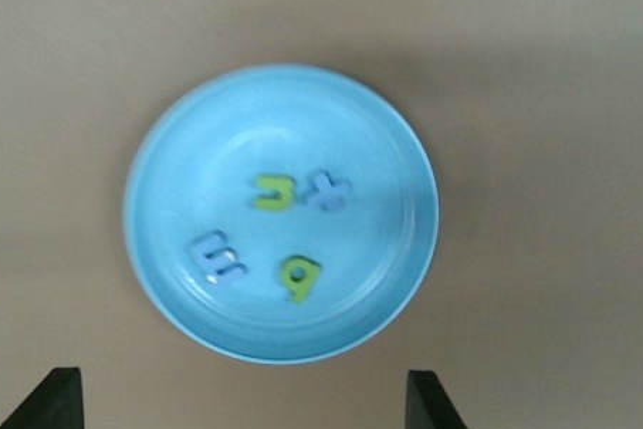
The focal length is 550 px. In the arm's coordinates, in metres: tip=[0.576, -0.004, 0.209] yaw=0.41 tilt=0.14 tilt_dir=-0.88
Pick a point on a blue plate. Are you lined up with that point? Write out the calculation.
Blue plate: at (281, 205)
Spot straight below the gripper: (250, 215)
Error right in the picture: about 0.021 m
Error up in the picture: about 0.008 m
Picture right, in the arm's axes = (cos(yaw), sin(yaw)) = (cos(0.41), sin(0.41)) = (0.917, 0.399)
Picture up, in the arm's axes = (-sin(yaw), cos(yaw)) = (-0.399, 0.917)
Move = error right * picture right + error up * picture up = 0.021 * (0.917, 0.399) + 0.008 * (-0.399, 0.917) = (0.016, 0.016) m
Target = tip + move = (0.576, -0.004) + (0.016, 0.016) = (0.592, 0.012) m
Length of the move = sqrt(0.016^2 + 0.016^2) = 0.023 m
Lined up (within 0.02 m)? 0.023 >= 0.02, so no
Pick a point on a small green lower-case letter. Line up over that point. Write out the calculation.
Small green lower-case letter: at (300, 272)
Spot straight below the gripper: (250, 215)
Error right in the picture: about 0.033 m
Error up in the picture: about -0.042 m
Picture right, in the arm's axes = (cos(yaw), sin(yaw)) = (cos(0.41), sin(0.41)) = (0.917, 0.399)
Picture up, in the arm's axes = (-sin(yaw), cos(yaw)) = (-0.399, 0.917)
Move = error right * picture right + error up * picture up = 0.033 * (0.917, 0.399) + (-0.042) * (-0.399, 0.917) = (0.047, -0.025) m
Target = tip + move = (0.576, -0.004) + (0.047, -0.025) = (0.623, -0.029) m
Length of the move = sqrt(0.047^2 + (-0.025)^2) = 0.053 m
Lined up before the move (within 0.02 m)? 0.053 >= 0.02, so no
